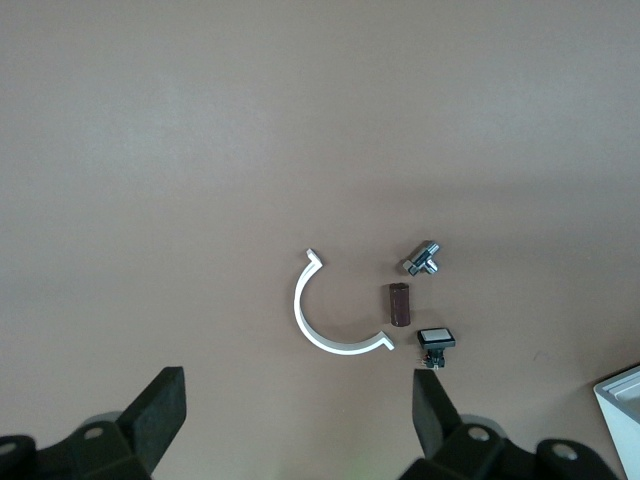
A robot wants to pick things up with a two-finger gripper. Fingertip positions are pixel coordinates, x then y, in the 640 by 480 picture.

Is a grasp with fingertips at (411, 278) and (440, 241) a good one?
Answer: Yes

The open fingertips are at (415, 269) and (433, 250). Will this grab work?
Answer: No

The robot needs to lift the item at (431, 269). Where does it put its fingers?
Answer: [[411, 248], [438, 274]]

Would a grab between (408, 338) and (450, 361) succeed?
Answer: Yes

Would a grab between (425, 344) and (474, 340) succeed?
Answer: No

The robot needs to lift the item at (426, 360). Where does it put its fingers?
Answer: [[408, 345], [458, 337]]

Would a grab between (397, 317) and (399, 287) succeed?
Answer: No

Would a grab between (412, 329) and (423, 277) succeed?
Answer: No

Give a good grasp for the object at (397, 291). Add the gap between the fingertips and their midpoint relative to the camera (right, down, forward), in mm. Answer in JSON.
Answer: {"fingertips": [[383, 304], [414, 301]], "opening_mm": 48, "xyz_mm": [116, 90, 596]}

